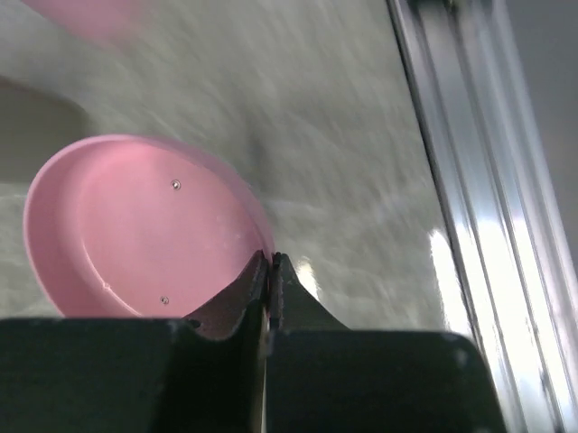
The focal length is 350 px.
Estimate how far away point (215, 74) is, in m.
0.383
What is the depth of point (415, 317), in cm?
34.4
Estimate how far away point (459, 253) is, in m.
0.337
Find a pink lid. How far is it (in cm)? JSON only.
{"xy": [135, 234], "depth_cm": 16.5}
